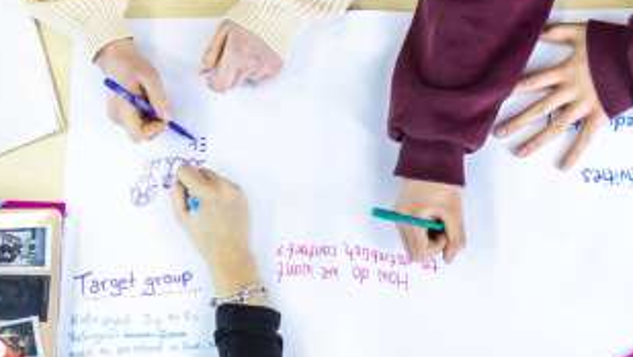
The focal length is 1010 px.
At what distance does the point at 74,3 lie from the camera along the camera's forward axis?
103cm

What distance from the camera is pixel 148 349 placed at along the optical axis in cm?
99

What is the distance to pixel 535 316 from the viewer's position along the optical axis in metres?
0.96

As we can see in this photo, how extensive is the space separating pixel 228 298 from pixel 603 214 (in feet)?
1.21

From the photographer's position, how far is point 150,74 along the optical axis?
3.35 ft

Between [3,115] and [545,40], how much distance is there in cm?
57

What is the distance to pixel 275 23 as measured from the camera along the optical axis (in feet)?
3.31

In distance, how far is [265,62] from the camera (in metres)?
1.02

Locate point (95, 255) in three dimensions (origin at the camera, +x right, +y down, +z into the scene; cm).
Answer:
(-22, 8, 101)

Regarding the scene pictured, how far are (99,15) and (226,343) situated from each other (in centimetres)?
36

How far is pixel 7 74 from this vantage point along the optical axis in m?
1.06

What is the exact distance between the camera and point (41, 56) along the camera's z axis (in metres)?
1.06

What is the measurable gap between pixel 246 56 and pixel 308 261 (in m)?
0.21

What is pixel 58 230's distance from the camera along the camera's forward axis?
102 cm

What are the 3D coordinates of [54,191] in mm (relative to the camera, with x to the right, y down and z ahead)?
(-272, 14, 1035)

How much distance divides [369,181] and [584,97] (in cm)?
22

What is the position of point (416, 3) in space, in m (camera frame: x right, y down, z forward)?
(0.10, -0.18, 1.05)

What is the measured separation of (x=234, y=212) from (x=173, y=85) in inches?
6.3
